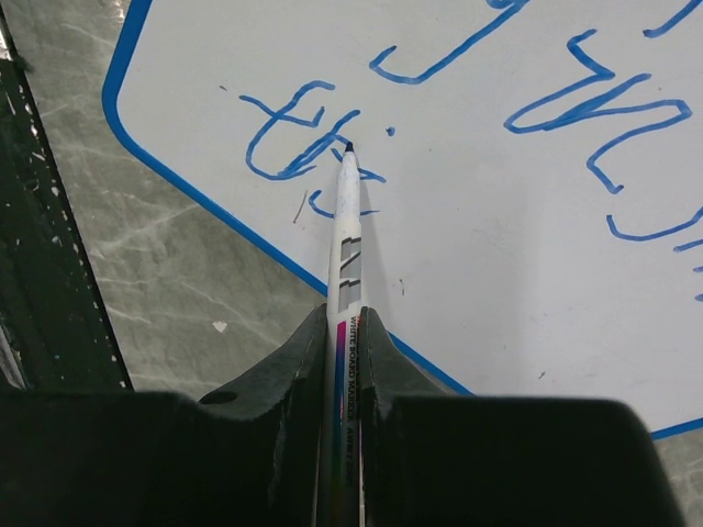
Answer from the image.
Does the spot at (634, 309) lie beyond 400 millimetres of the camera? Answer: No
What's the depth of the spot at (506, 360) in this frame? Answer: 207 millimetres
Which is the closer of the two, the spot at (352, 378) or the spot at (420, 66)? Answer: The spot at (352, 378)
